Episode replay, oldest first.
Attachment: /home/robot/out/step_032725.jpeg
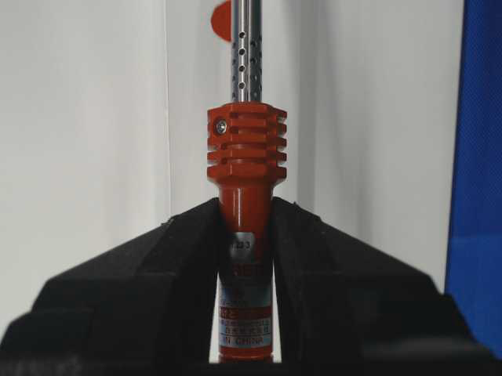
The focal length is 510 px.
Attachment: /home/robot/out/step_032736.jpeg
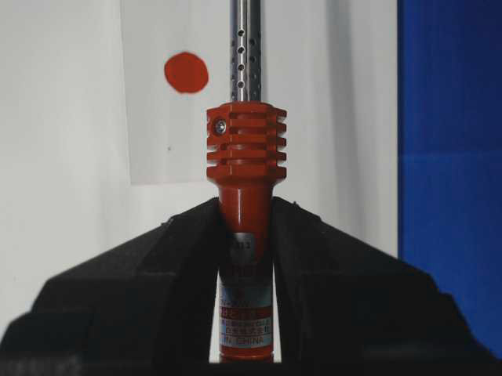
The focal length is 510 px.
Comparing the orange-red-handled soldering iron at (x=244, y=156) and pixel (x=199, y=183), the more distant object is pixel (x=199, y=183).
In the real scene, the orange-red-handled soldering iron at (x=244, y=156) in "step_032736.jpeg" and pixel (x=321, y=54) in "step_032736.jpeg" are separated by 13.4 centimetres, point to point.
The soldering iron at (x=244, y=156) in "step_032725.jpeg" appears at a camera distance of 14.5 centimetres.
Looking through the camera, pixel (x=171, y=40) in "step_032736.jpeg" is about 24.0 centimetres away.
